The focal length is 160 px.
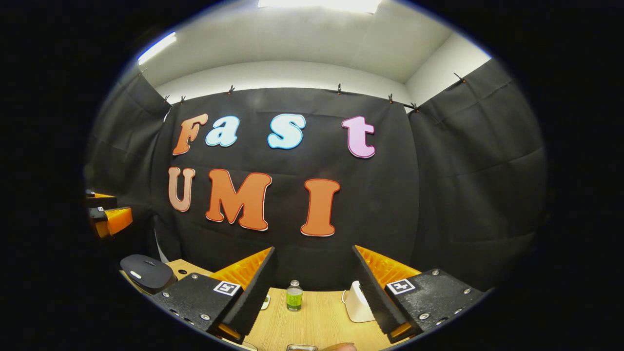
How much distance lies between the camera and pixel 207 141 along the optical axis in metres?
0.73

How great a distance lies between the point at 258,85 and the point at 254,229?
7.247 feet

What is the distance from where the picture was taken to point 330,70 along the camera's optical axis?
2126mm

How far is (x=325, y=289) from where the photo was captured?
63.4cm

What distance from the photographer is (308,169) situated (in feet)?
2.56

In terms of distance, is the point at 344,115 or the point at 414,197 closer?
the point at 414,197

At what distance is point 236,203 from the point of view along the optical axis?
0.70m

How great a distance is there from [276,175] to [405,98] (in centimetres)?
300.9

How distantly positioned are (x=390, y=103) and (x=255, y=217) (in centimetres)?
134.5

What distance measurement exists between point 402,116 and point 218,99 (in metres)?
1.37

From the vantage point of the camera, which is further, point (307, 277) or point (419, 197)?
point (419, 197)

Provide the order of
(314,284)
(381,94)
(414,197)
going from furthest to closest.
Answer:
1. (381,94)
2. (414,197)
3. (314,284)

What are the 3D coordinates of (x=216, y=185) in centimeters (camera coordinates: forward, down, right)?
(69.5, 3.9, -49.8)

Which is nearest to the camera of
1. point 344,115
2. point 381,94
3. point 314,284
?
point 314,284

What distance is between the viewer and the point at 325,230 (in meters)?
0.72

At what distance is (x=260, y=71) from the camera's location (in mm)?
1875

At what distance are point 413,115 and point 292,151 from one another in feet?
3.44

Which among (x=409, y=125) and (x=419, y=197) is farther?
(x=409, y=125)

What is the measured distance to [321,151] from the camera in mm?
814

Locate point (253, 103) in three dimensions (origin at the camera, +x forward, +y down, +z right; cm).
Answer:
(83.2, -54.3, -37.8)

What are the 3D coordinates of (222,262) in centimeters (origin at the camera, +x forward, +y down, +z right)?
(63.7, 51.9, -50.0)

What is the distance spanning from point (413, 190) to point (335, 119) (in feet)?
2.24

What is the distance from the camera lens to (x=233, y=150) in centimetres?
74.6
